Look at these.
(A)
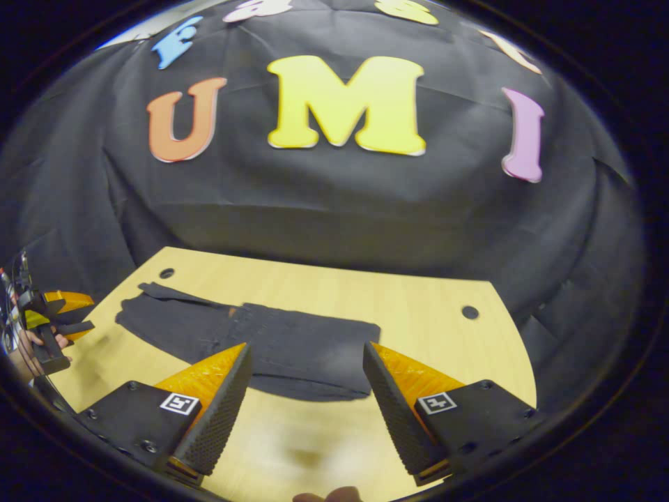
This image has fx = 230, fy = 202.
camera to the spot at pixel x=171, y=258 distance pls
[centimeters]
60.8 cm.

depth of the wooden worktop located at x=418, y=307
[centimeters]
51.6 cm.

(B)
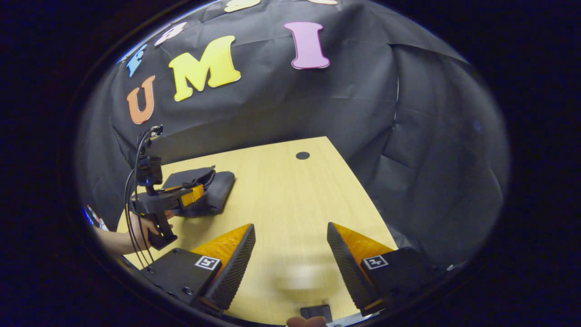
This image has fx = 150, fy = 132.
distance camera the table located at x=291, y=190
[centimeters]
42.8 cm.

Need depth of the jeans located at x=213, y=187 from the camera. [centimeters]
41.5 cm.

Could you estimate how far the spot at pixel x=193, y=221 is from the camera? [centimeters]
35.2 cm.

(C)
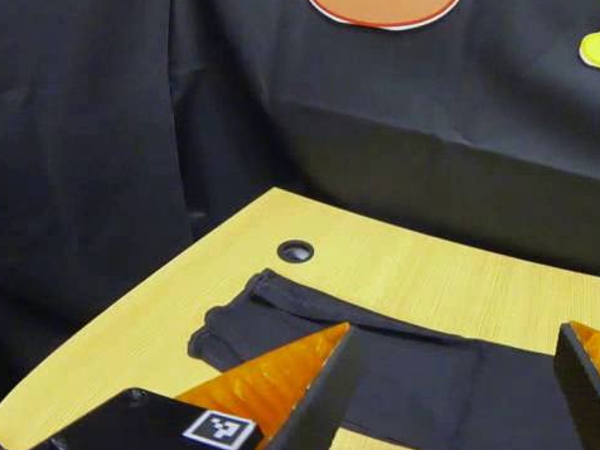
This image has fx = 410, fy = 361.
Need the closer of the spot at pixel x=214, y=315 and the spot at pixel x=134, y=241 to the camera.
The spot at pixel x=214, y=315.

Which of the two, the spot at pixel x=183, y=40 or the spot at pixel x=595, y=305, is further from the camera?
The spot at pixel x=183, y=40.

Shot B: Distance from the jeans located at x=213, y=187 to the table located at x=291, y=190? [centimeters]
24.9 cm.

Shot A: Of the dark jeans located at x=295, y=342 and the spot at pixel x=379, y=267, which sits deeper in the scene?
The spot at pixel x=379, y=267.

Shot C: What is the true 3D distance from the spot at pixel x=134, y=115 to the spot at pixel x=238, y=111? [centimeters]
22.7 cm.

